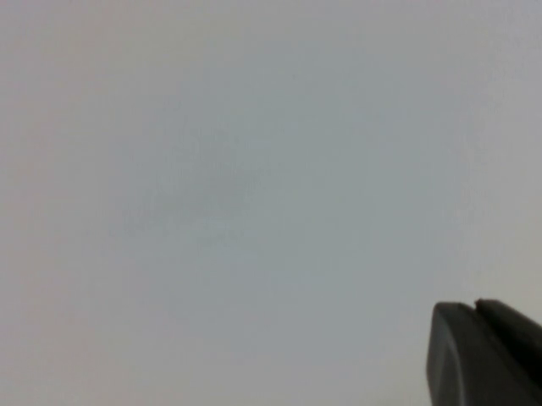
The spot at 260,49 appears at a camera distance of 0.32m.
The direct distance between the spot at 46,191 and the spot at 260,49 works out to 0.16m.
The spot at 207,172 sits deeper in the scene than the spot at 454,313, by 0.23m.
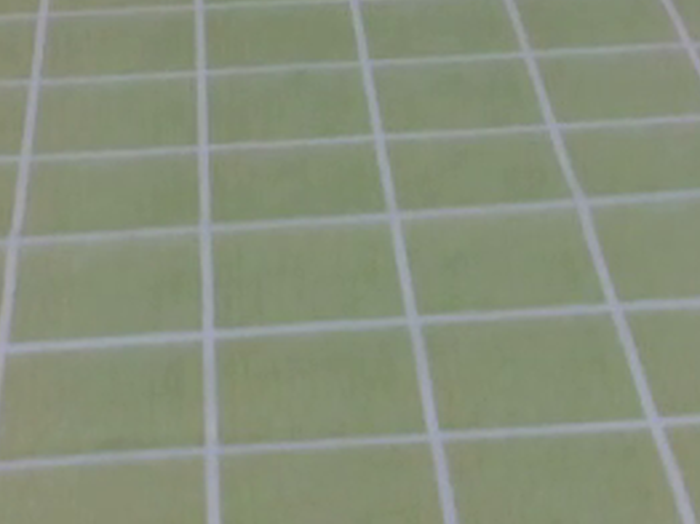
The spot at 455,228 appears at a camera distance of 0.40m.
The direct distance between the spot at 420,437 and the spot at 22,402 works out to 0.09m.
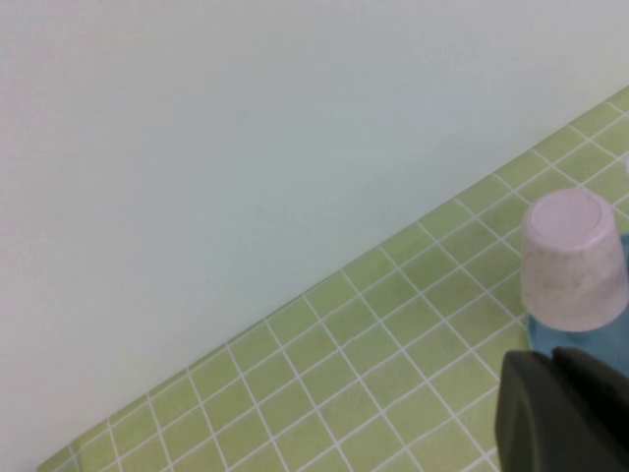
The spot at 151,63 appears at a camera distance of 0.38m.
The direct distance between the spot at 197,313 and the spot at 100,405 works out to 0.12m.
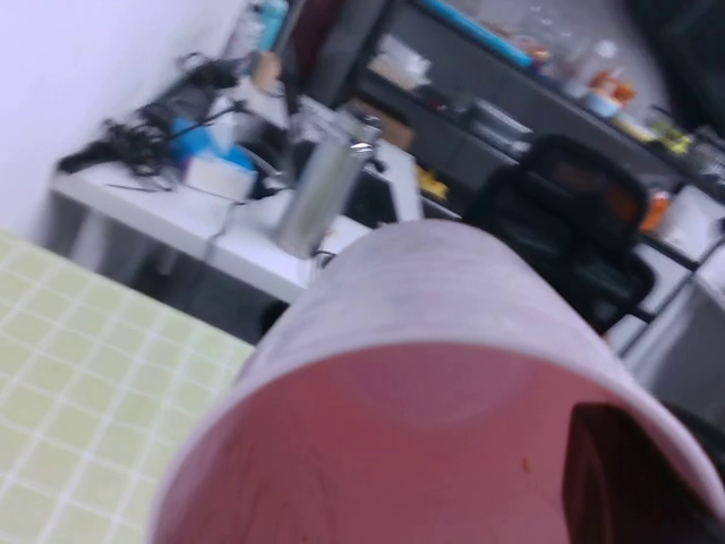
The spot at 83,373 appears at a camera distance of 0.58m.
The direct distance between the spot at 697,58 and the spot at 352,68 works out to 1.08m.
